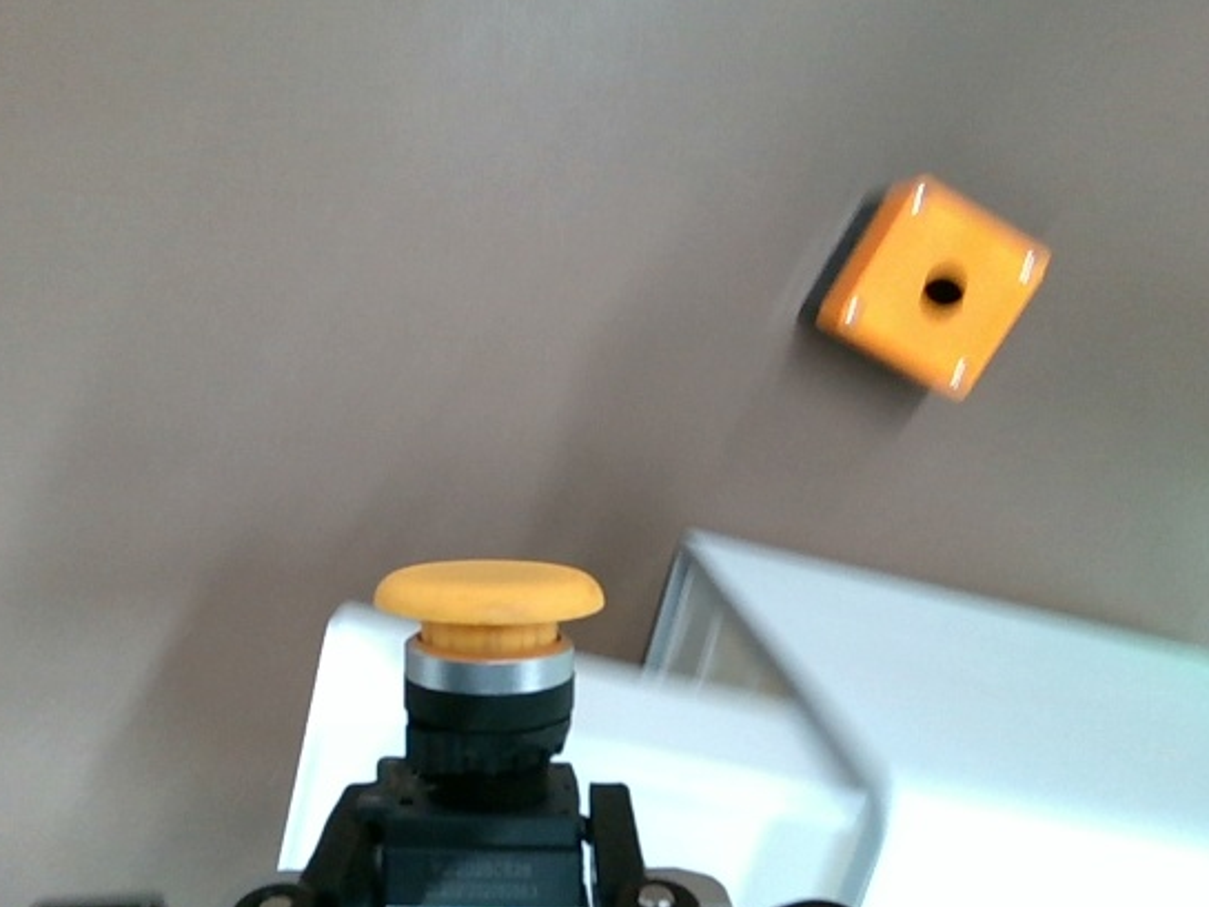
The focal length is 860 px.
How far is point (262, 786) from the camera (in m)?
0.545
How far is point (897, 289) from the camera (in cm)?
41.1
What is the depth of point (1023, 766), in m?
0.275
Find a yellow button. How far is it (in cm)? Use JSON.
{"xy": [939, 278], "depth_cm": 41.8}
